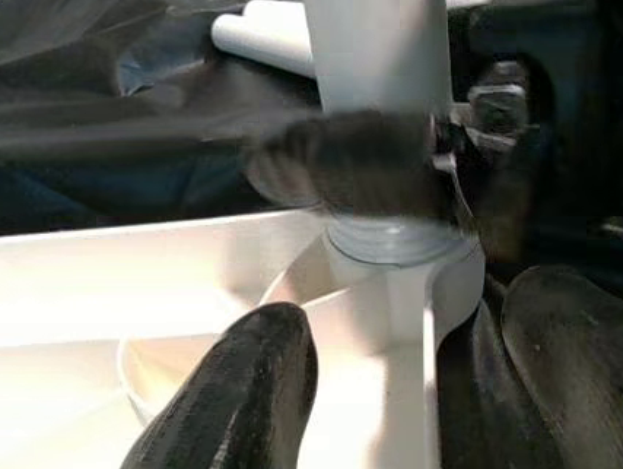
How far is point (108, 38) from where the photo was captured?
0.403 metres

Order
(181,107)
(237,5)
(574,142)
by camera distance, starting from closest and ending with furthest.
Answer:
(574,142) → (181,107) → (237,5)

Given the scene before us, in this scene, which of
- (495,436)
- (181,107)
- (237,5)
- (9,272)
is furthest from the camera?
(237,5)

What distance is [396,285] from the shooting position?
0.172 m

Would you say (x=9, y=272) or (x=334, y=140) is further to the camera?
(x=9, y=272)

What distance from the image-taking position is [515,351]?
10.0 centimetres

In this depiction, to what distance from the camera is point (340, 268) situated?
18.2cm

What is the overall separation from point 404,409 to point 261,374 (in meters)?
0.103

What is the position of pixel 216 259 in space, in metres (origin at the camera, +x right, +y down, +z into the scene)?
(-0.031, 0.008, 0.201)

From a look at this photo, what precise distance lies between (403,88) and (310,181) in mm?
34

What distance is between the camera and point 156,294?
210 mm

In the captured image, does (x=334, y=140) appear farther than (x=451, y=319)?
No

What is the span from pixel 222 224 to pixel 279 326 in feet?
0.351

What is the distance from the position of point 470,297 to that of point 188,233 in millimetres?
93

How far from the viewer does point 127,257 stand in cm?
20.3

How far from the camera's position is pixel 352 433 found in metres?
0.164

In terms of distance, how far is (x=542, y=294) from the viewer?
0.296 ft

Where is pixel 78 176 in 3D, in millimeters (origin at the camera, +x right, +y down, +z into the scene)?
(-97, -24, 256)

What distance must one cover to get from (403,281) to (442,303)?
1.5 cm

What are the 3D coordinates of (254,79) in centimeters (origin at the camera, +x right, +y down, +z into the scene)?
(-3.4, -9.4, 36.7)

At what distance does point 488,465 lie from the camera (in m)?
0.154

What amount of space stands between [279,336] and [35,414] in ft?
0.452

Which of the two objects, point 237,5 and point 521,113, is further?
point 237,5
